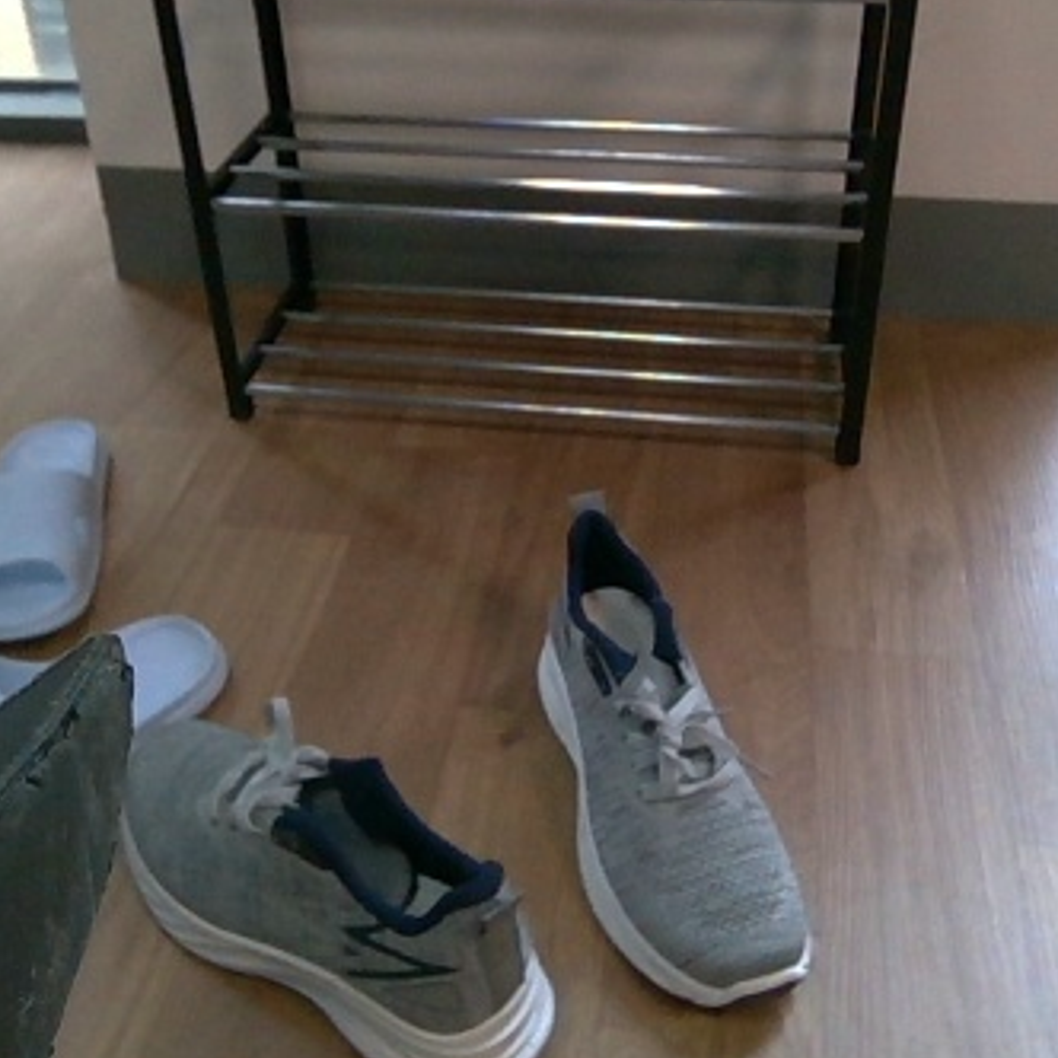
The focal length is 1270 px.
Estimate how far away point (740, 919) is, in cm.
59.1
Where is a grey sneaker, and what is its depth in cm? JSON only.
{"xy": [693, 890], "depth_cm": 60.0}
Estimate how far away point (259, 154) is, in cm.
112.2
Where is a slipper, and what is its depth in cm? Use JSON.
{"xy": [27, 549], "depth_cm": 83.1}
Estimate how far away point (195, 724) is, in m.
0.657
